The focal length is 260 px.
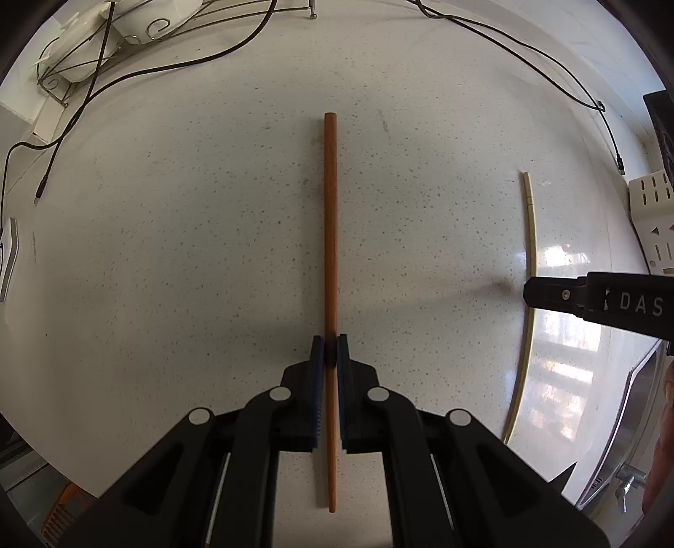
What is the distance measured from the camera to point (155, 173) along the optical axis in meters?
0.129

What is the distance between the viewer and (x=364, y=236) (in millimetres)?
136

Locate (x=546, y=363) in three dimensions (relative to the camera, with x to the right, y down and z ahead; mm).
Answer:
(165, 63, 142)

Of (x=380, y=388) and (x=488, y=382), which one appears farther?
(x=488, y=382)

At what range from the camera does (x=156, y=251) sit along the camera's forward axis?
0.129 m

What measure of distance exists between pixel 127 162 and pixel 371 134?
17.3cm

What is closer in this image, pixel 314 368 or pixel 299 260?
pixel 314 368

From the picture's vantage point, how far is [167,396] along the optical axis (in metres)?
0.127

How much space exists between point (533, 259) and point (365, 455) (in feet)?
0.564

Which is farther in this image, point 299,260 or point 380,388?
point 299,260

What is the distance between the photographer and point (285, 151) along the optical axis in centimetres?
13.4

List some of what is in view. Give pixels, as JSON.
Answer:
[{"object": "wire rack", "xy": [84, 63]}, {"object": "steel sink", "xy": [623, 421]}]

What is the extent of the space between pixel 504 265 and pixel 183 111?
0.796 ft

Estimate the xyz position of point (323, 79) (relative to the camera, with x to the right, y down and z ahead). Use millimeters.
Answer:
(-7, -138, 136)

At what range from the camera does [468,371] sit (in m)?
0.138

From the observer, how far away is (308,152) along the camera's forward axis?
0.135 m

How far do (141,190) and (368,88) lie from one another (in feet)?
0.543

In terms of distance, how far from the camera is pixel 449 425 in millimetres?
64
